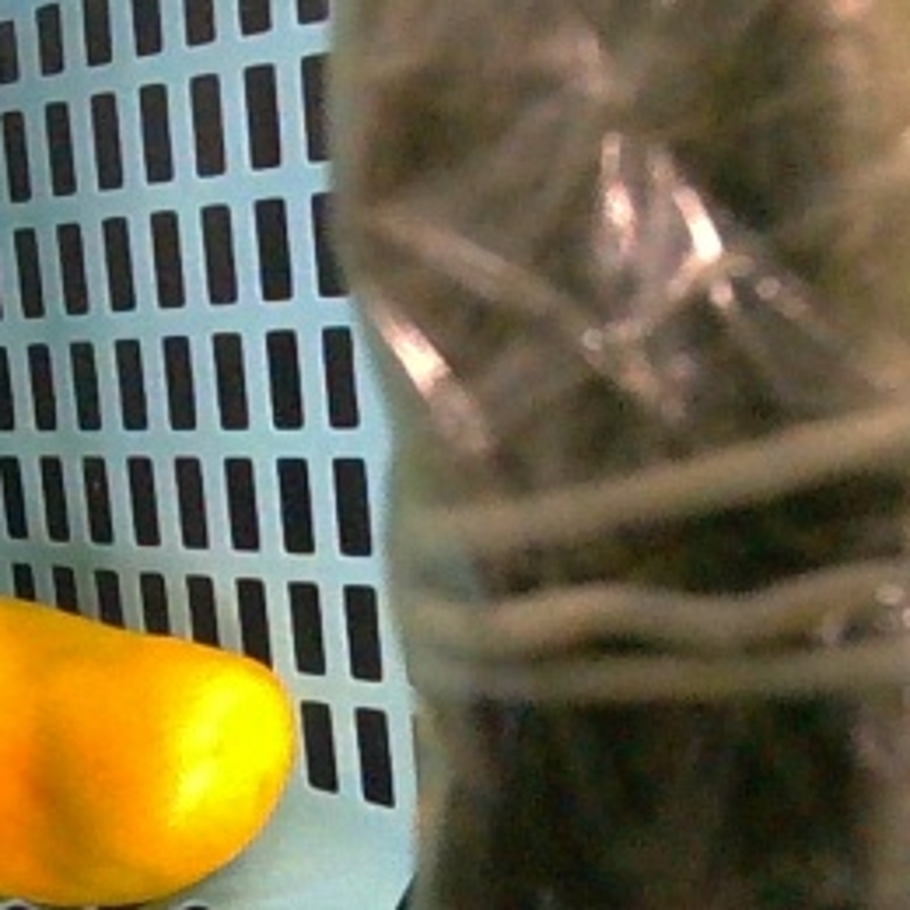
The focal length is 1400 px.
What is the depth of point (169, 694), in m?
0.297
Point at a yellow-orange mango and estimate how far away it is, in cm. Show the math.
Pixel: (40, 754)
Edge pixels: (3, 899), (68, 615)
Size in pixels = √((68 − 3)² + (899 − 615)²) = 291 px
Physical size ≈ 6.3 cm
Depth = focal length × physical size ÷ size in pixels = 1400 × 6.3 ÷ 291 = 30.3 cm
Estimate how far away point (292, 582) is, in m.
0.310
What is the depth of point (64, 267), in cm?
32.3
